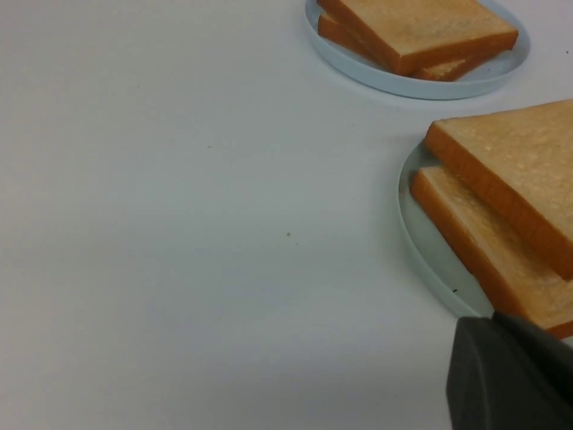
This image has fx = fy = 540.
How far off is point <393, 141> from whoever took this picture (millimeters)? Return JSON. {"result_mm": 360}
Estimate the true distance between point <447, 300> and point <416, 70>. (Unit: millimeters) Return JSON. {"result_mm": 188}
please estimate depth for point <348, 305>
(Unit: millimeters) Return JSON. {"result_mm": 264}
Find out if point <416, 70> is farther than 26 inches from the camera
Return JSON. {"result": false}
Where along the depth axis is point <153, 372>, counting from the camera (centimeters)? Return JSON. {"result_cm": 22.8}
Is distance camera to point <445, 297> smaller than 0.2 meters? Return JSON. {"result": false}
